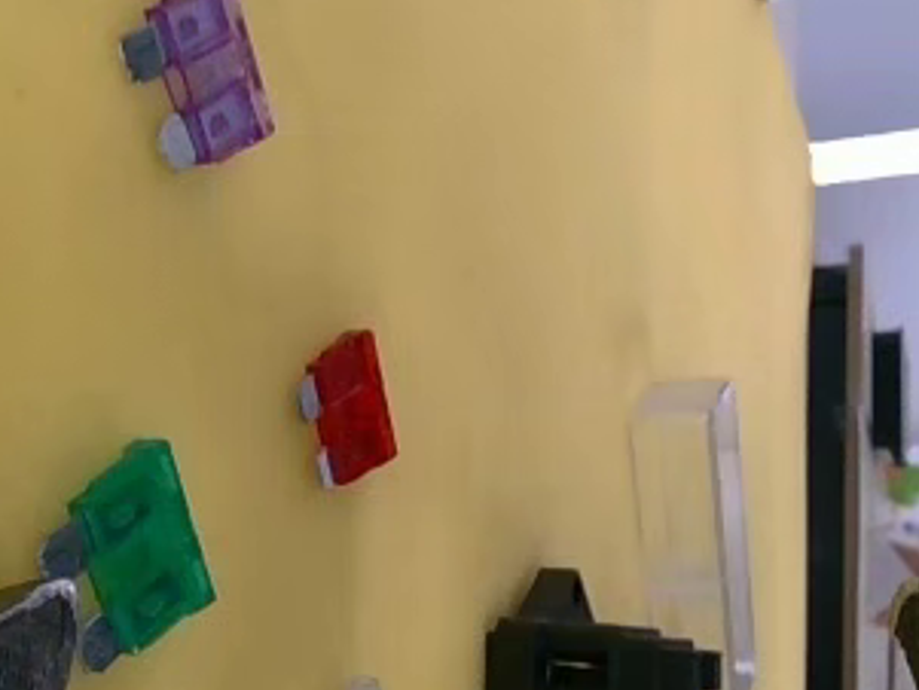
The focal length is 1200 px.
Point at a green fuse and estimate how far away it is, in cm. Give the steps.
Location: (138, 551)
Endpoints: (92, 478), (164, 633)
Span in the image = √((164 − 92)² + (633 − 478)²) = 171 px
True span ≈ 1.8 cm
Distance = focal length × true span / span in the image = 1200 × 1.8 / 171 = 12.6 cm
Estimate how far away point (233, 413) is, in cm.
14.2
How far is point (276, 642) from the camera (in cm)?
15.0
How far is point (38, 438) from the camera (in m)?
0.111
